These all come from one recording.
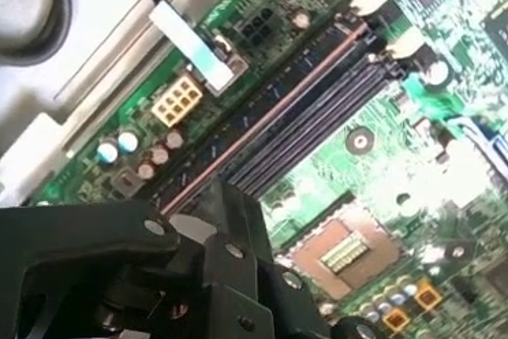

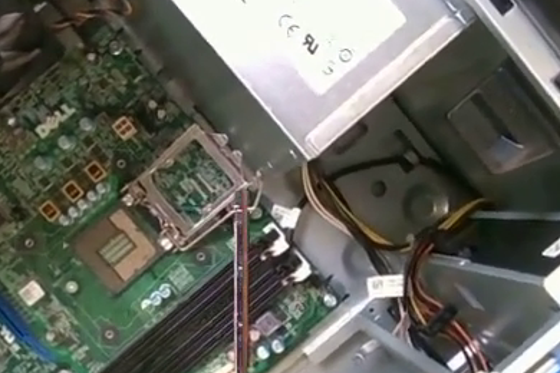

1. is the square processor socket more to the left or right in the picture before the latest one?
right
